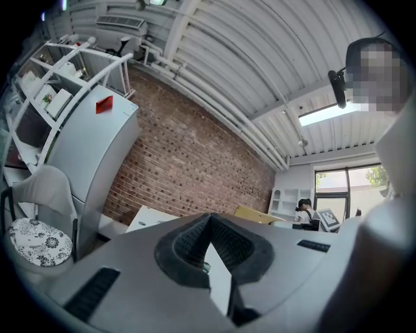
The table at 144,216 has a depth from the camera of 2.3 feet.
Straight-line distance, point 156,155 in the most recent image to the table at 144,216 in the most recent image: 2.7 feet.
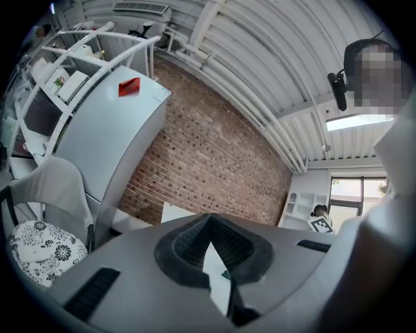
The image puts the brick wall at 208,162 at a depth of 4.5 feet.
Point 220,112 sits 4.9 feet from the camera.
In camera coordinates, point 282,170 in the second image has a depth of 7.4 feet.
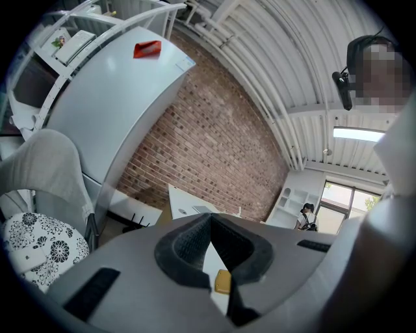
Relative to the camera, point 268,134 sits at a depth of 6.0 feet.
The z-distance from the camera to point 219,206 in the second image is 4.7 feet.
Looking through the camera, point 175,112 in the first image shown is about 4.7 feet away.
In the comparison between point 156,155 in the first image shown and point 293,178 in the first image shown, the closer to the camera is point 156,155 in the first image shown.
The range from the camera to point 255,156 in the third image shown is 5.7 feet.
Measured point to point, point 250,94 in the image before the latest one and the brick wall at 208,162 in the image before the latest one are 3.9 feet apart.
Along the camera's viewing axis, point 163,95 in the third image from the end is 4.4 feet out.
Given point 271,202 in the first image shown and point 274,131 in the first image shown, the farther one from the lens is point 271,202 in the first image shown.
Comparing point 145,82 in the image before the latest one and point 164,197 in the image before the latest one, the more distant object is point 164,197 in the image before the latest one.
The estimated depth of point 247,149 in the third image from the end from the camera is 7.3 feet.
